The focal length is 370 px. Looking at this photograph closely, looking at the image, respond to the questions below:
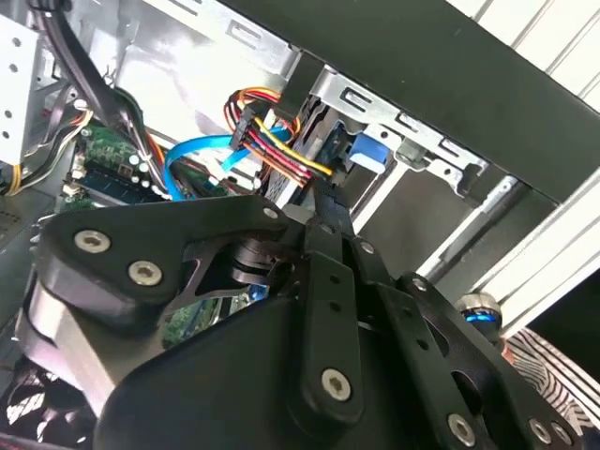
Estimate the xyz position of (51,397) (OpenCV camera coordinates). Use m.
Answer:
(-0.225, 0.159, 0.335)

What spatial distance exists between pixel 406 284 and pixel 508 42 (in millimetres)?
273

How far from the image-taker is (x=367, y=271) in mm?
112

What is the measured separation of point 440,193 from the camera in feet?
0.739

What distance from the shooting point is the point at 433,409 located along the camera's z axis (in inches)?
2.65

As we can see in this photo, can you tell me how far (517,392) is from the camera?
0.288 ft

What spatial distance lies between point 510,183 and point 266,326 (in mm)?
139

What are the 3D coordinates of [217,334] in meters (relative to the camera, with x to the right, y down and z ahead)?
(-0.016, 0.021, 0.072)

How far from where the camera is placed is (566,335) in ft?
2.309

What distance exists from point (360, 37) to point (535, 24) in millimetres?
244

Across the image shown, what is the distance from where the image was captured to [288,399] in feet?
0.212

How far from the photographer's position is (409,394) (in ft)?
0.242

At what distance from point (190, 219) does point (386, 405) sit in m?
0.061

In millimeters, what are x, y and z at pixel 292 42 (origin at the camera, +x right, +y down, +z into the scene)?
(-2, -62, 128)

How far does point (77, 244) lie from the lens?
7.0cm

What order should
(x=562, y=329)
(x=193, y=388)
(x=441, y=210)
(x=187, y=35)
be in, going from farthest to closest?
(x=562, y=329)
(x=187, y=35)
(x=441, y=210)
(x=193, y=388)

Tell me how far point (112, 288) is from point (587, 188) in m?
0.431

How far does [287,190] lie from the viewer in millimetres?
189

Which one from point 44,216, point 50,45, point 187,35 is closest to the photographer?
point 50,45

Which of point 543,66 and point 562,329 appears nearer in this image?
point 543,66

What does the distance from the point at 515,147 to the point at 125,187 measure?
29.2 cm

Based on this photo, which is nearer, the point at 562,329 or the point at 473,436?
the point at 473,436

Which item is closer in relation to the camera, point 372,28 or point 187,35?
point 372,28
